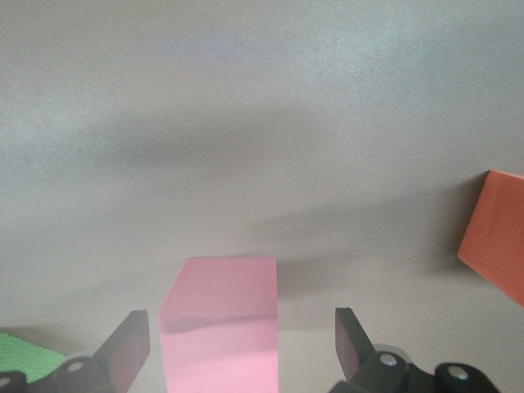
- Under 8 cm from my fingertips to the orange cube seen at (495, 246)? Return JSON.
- {"answer": false}
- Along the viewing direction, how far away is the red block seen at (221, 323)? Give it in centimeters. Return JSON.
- {"answer_cm": 14.5}
